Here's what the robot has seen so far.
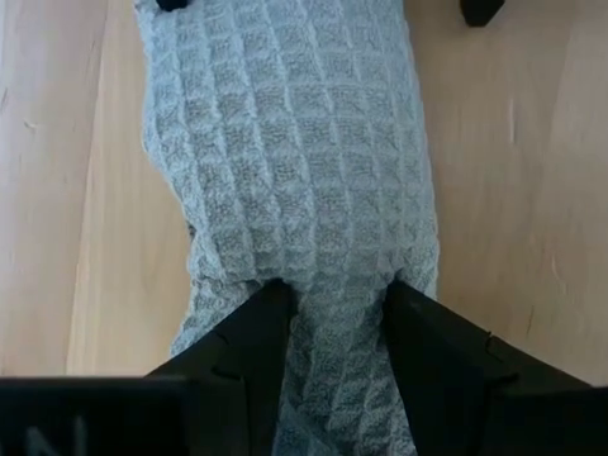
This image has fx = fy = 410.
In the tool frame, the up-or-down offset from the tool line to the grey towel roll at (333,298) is 0.9 cm up.
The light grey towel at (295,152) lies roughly 4.3 cm from the fingertips.
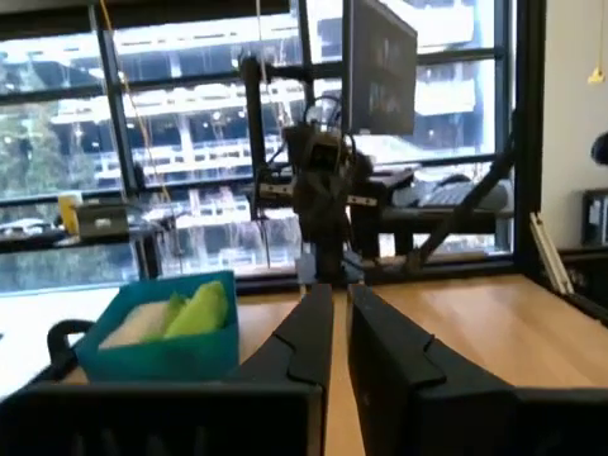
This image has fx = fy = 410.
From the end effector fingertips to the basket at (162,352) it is 41.9 cm.
